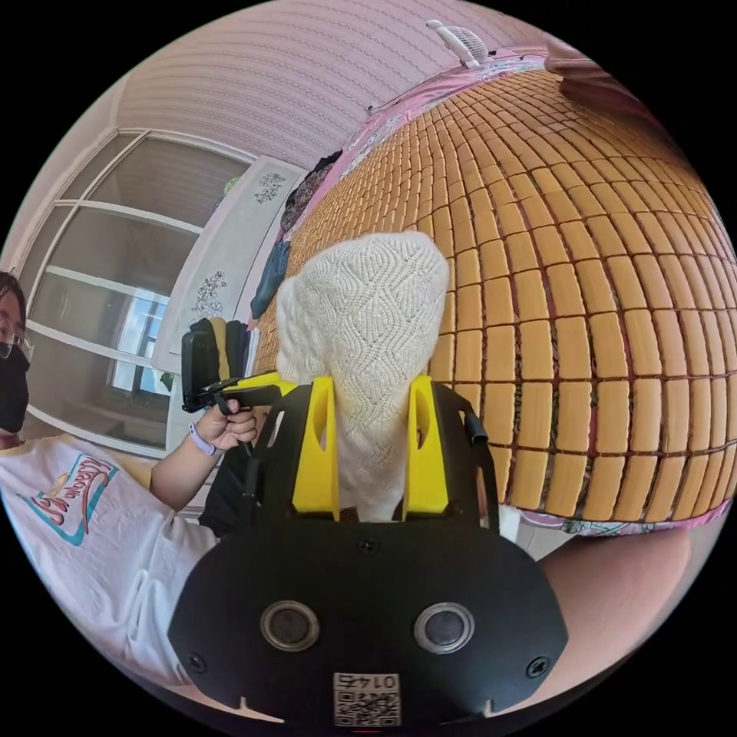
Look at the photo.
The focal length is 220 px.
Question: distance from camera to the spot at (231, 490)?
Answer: about 32.7 cm

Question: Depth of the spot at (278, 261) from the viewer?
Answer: about 71.5 cm

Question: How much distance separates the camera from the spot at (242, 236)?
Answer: about 108.6 cm

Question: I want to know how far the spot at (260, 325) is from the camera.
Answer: about 79.2 cm

